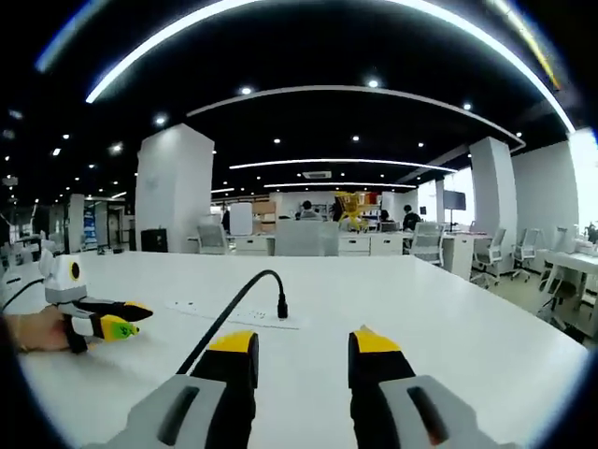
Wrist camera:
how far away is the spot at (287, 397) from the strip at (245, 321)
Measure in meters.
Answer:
0.17
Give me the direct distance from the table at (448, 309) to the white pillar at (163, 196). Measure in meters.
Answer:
3.18
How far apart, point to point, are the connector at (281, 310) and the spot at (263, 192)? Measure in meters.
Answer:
5.22
